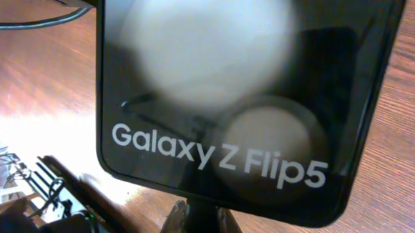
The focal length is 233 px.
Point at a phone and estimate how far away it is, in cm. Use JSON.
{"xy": [244, 93], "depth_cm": 5.6}
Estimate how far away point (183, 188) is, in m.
0.06
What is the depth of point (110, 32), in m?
0.06
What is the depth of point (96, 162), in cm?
40.2
